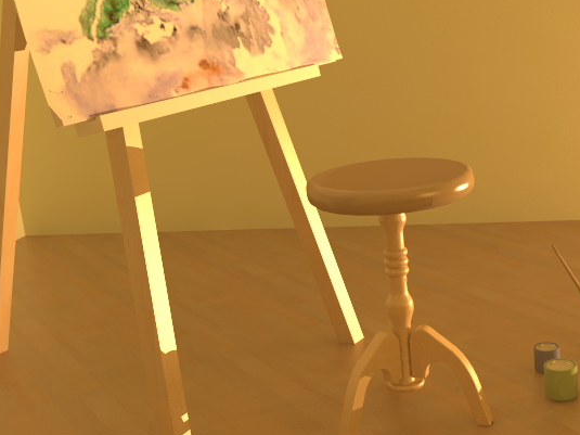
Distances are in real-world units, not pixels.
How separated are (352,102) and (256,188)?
21.1 inches

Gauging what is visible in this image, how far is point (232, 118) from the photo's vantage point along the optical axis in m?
3.85

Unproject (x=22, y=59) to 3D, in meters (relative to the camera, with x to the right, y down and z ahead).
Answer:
(-0.67, -0.40, 2.47)

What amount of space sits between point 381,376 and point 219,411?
403 mm

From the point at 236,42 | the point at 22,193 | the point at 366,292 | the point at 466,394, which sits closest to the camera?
the point at 466,394

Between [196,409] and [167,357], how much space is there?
338mm

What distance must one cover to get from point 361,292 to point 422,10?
3.77 feet

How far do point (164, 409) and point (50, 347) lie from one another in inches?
37.3

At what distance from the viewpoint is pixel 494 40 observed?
3.47 meters

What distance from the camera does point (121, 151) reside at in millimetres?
1981

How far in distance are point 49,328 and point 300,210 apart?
0.99 metres

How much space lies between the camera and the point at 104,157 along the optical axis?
160 inches

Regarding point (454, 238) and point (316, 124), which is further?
point (316, 124)

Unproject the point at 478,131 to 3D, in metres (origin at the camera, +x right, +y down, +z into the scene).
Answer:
(0.70, -0.32, 3.57)

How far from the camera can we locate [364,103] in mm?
3671

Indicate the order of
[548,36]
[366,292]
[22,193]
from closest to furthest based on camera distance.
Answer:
[366,292] < [548,36] < [22,193]

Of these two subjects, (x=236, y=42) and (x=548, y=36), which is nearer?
(x=236, y=42)

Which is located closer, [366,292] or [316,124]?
[366,292]

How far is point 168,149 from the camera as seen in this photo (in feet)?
13.0

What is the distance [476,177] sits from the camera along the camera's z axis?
361 cm

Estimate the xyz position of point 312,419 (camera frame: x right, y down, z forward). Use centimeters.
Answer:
(5, 45, 215)

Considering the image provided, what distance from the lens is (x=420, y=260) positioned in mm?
3252

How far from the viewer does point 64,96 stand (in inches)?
70.4
